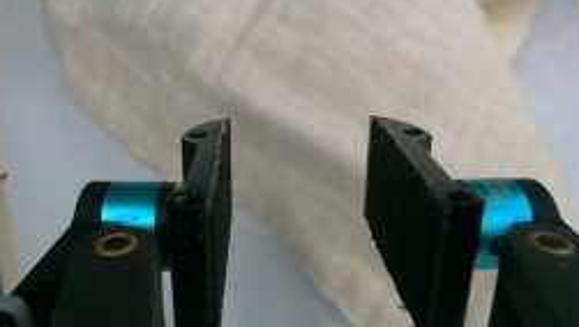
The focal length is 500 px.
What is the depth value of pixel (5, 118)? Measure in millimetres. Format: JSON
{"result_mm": 196}
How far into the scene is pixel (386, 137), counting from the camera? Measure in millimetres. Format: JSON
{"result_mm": 99}
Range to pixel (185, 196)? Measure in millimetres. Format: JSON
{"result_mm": 77}
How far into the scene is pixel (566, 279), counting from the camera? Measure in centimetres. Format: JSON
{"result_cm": 6}
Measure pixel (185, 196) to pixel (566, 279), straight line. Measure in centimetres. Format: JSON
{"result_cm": 5}
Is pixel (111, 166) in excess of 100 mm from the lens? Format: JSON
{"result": true}
